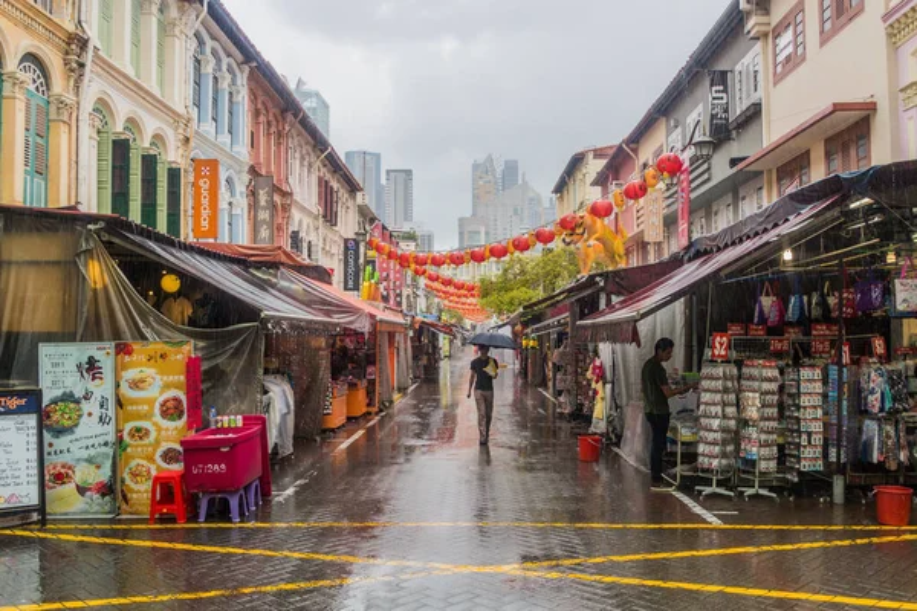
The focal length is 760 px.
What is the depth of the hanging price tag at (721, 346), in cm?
953.1
